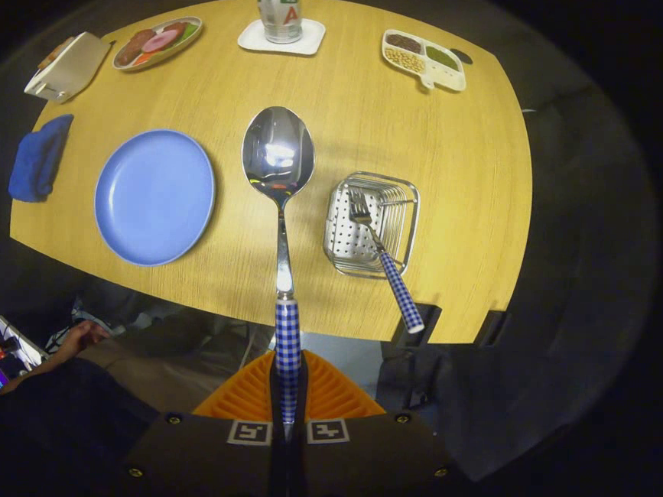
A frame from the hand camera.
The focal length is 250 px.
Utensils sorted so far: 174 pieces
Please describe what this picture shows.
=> A gripper with orange fingers holds a spoon with a blue and white checkered handle over a wooden table bearing a blue plate, a wire basket with a fork, a blue cloth, and several dishes and containers.
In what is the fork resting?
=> In the metal wire basket.
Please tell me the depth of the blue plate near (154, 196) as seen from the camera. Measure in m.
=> 0.260
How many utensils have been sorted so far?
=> 174 pieces
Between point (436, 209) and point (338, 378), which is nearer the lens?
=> point (338, 378)
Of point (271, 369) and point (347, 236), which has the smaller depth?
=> point (271, 369)
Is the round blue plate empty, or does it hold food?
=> It is empty.
